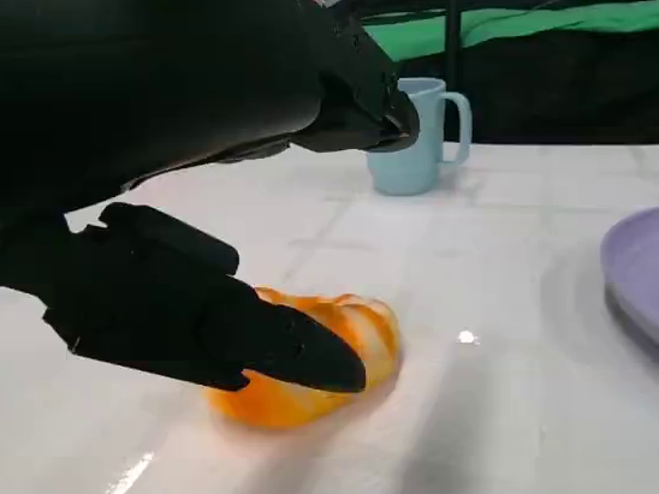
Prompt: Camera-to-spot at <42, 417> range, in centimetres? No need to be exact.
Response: Roughly 25 cm from the viewpoint.

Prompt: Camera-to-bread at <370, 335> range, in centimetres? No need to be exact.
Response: Roughly 24 cm from the viewpoint.

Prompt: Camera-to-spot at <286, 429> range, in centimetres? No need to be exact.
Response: Roughly 23 cm from the viewpoint.

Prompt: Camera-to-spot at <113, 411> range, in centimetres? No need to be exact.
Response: Roughly 25 cm from the viewpoint.

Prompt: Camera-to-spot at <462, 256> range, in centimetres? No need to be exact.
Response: Roughly 35 cm from the viewpoint.

